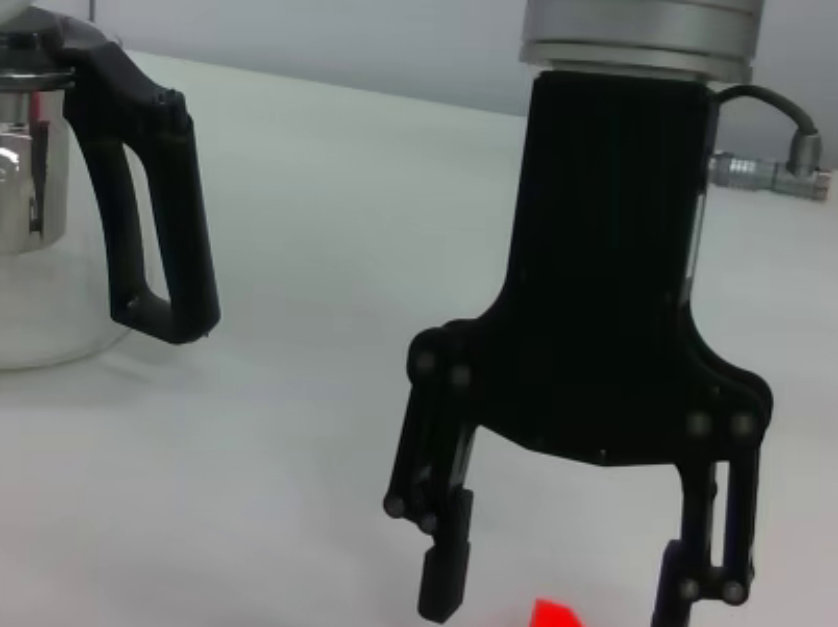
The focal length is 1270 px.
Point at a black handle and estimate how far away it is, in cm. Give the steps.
Position in the image: (115, 111)
Edges: (111, 42), (180, 342)
Size in the image = √((180 - 111)² + (342 - 42)²) = 308 px
Actual size ≈ 10.8 cm
Distance = focal length × actual size / size in the image = 1270 × 10.8 / 308 = 44.5 cm
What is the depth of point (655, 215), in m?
0.279
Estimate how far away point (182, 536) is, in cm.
38.5
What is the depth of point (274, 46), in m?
0.841
